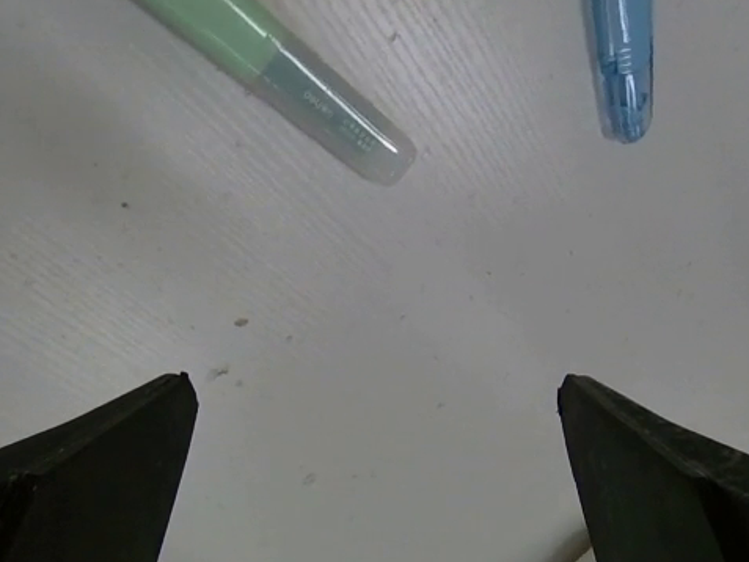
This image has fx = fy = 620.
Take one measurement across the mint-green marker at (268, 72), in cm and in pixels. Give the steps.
Real span ≈ 2.4 cm
Endpoints: (251, 91), (298, 40)
Span in the image = √((298 - 251)² + (91 - 40)²) = 69 px
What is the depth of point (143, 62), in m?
0.210
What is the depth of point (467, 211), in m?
0.292
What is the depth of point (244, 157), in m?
0.239
